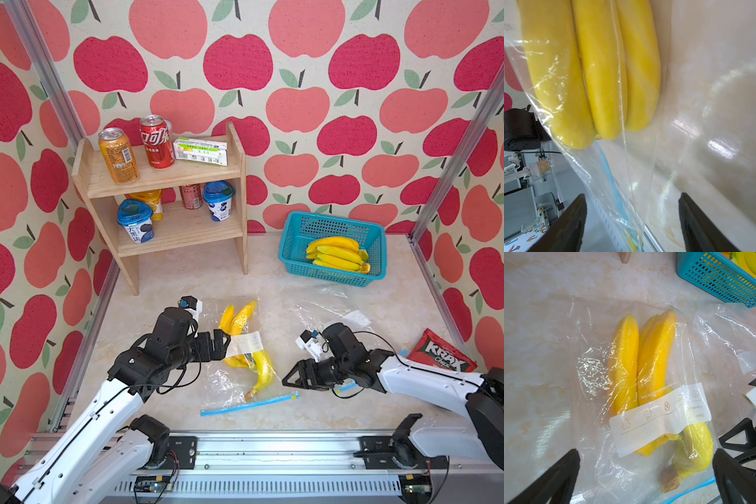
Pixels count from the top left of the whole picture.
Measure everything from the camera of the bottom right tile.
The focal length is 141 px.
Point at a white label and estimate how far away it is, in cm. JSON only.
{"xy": [657, 417], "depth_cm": 16.7}
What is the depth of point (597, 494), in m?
0.210
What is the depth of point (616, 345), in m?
0.175
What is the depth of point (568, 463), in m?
0.082
